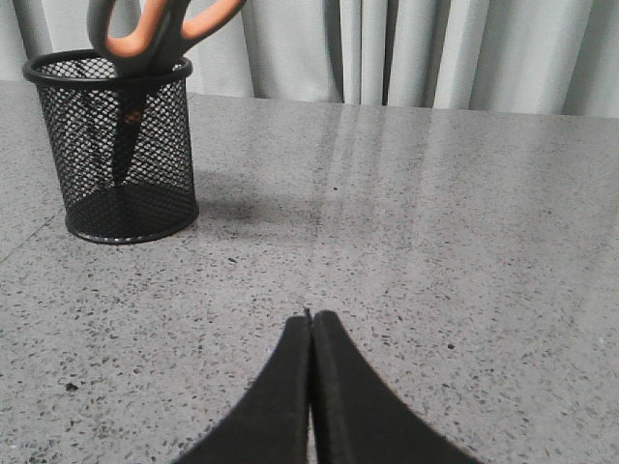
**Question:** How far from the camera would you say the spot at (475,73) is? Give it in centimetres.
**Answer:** Approx. 59.7 cm

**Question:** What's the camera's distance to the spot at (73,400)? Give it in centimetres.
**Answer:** Approx. 18.4 cm

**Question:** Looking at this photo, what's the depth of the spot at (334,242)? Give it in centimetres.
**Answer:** Approx. 29.5 cm

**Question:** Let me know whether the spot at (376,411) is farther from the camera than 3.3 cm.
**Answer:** Yes

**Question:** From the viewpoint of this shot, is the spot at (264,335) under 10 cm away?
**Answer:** No

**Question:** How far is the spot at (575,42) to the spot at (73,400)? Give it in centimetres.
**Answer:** Approx. 60.7 cm

